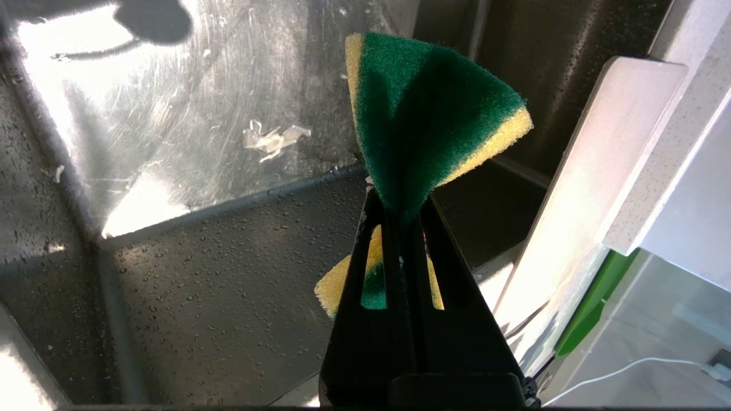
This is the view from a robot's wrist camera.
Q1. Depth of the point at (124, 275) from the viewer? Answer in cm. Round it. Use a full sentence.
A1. The z-distance from the camera to the point at (124, 275) is 30 cm.

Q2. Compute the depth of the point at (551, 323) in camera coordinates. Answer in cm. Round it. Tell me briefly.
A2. The point at (551, 323) is at a depth of 69 cm.

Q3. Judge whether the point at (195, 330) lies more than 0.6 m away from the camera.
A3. no

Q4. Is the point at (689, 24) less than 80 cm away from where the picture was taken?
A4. yes

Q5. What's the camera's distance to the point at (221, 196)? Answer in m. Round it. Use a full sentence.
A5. Looking through the camera, the point at (221, 196) is about 0.36 m away.

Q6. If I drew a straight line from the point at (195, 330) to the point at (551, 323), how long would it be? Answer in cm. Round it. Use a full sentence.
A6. A straight line from the point at (195, 330) to the point at (551, 323) would be 65 cm long.

